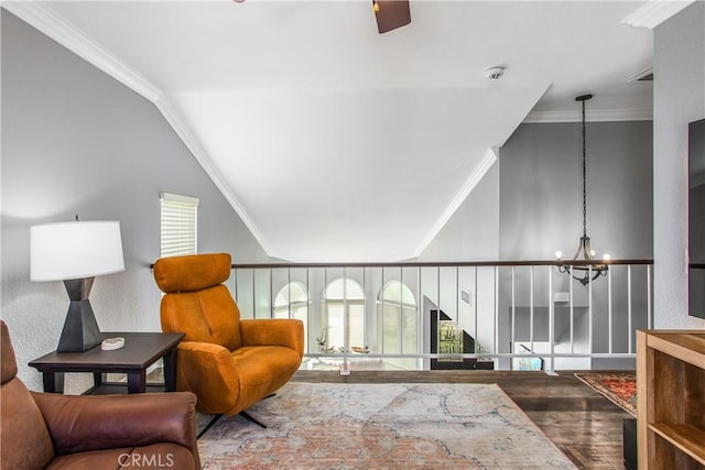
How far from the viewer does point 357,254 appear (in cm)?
579

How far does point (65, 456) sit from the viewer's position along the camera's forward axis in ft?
4.10

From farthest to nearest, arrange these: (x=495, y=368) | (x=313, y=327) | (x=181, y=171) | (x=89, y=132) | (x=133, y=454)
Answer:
1. (x=313, y=327)
2. (x=495, y=368)
3. (x=181, y=171)
4. (x=89, y=132)
5. (x=133, y=454)

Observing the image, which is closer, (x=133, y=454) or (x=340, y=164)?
(x=133, y=454)

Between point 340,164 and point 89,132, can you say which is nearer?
point 89,132

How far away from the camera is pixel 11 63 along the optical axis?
1.76 m

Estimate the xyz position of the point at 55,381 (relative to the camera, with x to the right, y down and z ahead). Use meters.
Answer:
(-1.53, 0.76, 1.78)

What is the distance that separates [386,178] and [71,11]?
9.70 ft

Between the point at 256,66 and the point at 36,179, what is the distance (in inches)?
60.6

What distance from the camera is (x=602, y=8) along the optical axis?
1954mm

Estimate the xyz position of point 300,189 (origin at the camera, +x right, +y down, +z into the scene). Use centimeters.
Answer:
(-64, -55, 421)

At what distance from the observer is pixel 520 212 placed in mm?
3820

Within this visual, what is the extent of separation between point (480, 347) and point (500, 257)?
1.30 metres

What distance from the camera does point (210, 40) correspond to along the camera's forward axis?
7.25 feet

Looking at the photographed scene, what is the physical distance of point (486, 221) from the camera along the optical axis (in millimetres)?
3932

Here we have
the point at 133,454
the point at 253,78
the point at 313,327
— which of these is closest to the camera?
the point at 133,454

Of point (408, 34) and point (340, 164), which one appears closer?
point (408, 34)

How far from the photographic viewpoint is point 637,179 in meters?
3.84

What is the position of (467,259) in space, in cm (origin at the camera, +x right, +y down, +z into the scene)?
(144, 30, 432)

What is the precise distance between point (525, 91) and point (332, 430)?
3064 millimetres

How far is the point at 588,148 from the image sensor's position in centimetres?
381

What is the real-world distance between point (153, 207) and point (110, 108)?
2.67ft

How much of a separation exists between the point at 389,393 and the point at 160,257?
223 centimetres
